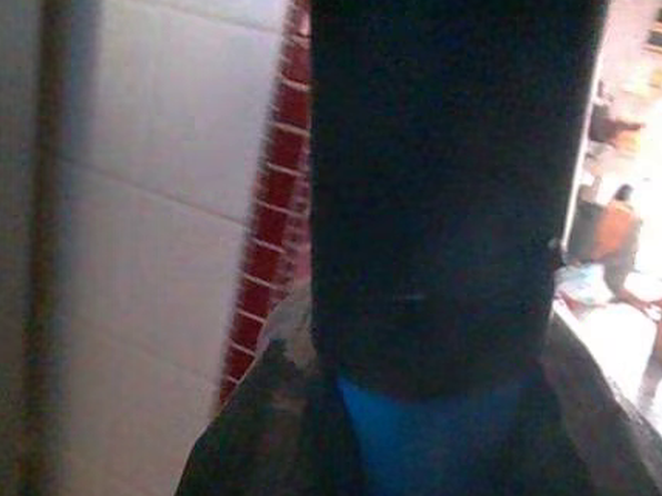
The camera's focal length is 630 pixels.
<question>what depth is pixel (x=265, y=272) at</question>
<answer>approx. 81.9 cm</answer>
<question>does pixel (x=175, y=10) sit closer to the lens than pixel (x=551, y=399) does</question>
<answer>no</answer>
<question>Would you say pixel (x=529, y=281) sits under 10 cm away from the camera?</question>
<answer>yes</answer>
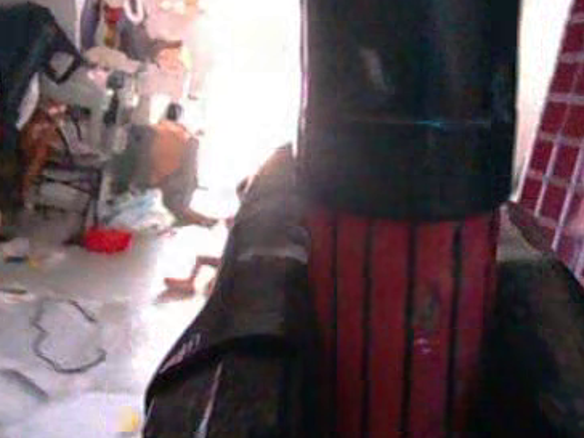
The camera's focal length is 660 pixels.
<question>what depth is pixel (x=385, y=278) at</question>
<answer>approx. 6.3 cm</answer>
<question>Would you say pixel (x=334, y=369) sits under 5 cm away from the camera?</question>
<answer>no</answer>
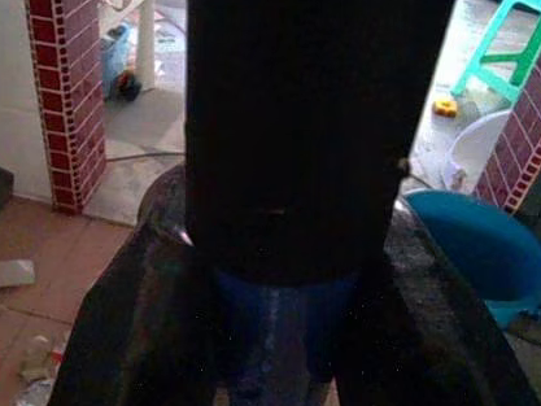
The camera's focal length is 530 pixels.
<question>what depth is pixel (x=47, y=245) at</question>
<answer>approx. 107.5 cm</answer>
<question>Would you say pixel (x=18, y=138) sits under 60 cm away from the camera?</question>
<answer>no</answer>
